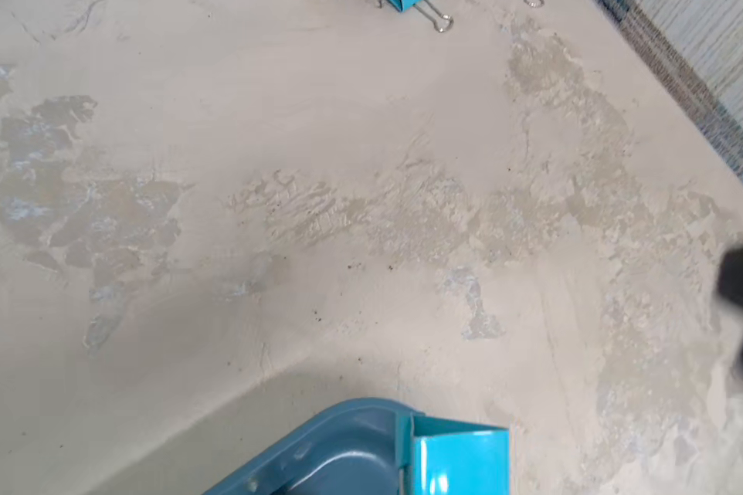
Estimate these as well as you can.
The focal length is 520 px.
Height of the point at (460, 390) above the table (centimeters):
0.0
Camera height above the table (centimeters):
32.2
